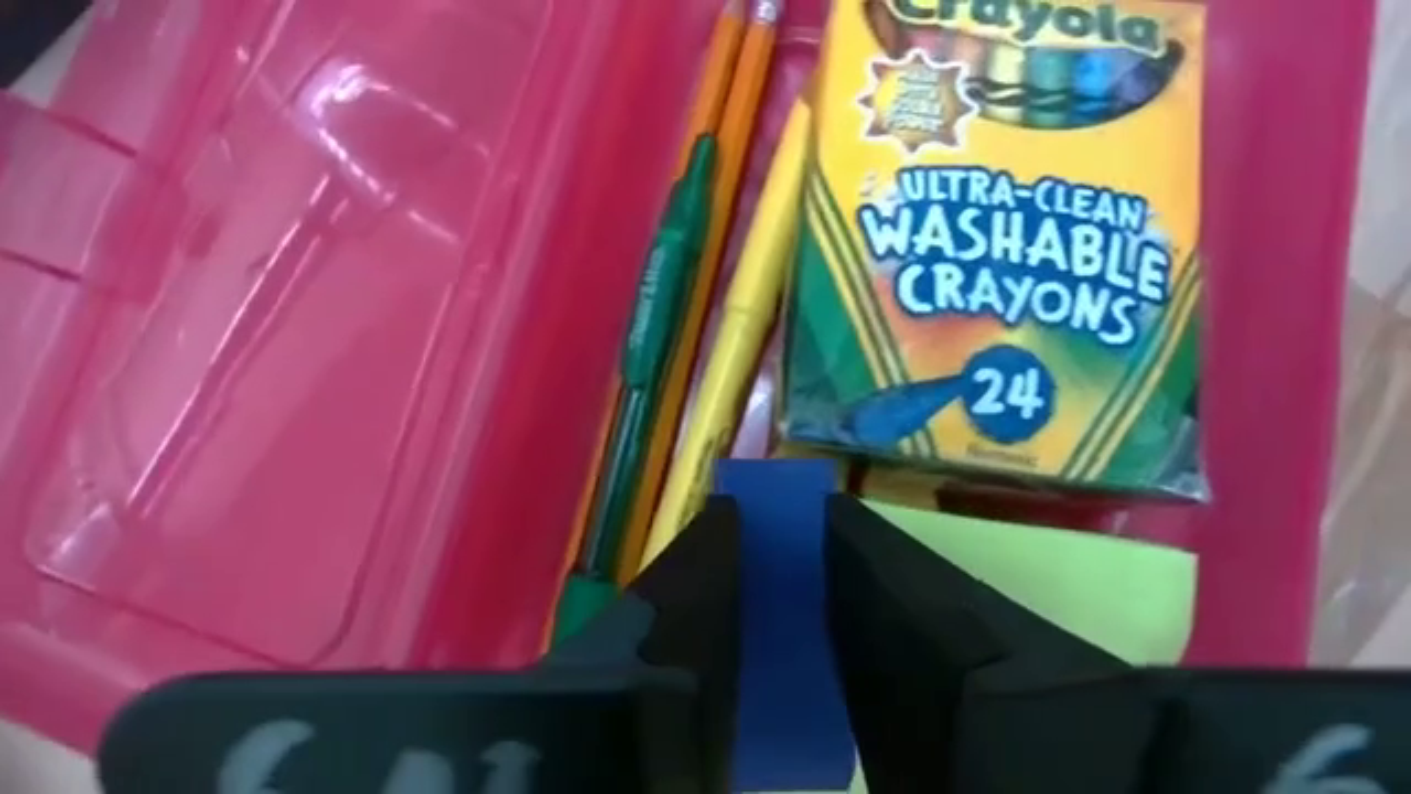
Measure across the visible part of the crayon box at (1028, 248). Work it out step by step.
Actual span ~ 7.1 cm
Opposite edges: (799, 248), (1198, 248)
Span in pixels = 1198 - 799 = 399 px
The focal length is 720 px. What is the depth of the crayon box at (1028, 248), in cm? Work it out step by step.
Distance = focal length * actual span / span in pixels = 720 * 7.1 / 399 = 12.8 cm
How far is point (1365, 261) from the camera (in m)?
0.154
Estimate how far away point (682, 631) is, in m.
0.065
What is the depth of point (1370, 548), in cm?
14.2
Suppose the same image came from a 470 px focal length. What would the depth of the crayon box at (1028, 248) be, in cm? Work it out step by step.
Distance = focal length * actual span / span in pixels = 470 * 7.1 / 399 = 8.4 cm
